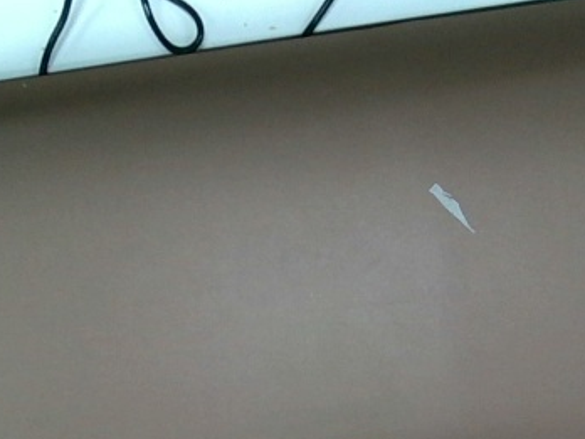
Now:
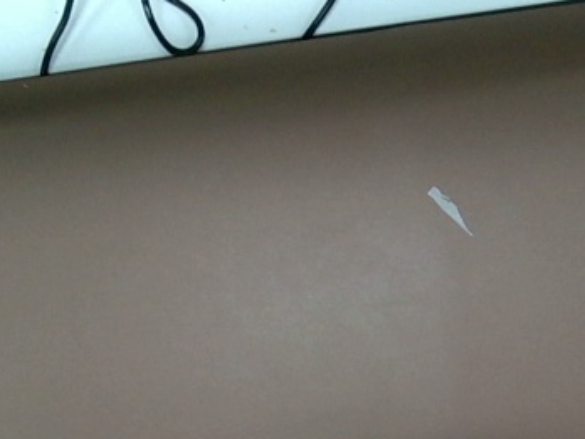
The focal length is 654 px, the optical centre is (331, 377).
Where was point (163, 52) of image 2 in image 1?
[163, 51]
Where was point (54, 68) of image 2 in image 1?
[53, 67]
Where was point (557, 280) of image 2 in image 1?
[559, 276]
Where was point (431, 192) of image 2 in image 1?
[432, 189]
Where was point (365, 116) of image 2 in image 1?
[366, 114]
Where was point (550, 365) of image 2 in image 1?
[553, 362]
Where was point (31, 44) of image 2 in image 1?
[30, 43]
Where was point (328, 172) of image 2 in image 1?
[329, 170]
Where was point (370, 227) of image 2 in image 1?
[372, 225]
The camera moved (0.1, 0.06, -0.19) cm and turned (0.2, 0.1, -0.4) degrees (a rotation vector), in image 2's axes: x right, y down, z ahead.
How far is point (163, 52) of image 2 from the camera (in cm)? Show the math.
In image 1: (163, 51)
Lens distortion: small
With the camera's turn undone = (163, 51) rotated by (-0.2, -0.1, 0.4) degrees = (164, 53)
Shift in x = 164 − 163 = 1 px, too small to triangulate
Estimated depth ≈ 56.8 cm
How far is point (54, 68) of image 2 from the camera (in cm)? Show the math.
In image 1: (53, 67)
Lens distortion: small
With the camera's turn undone = (53, 67) rotated by (-0.2, -0.1, 0.4) degrees = (54, 68)
Shift in x = 54 − 54 = 0 px, too small to triangulate
Estimated depth ≈ 57.1 cm
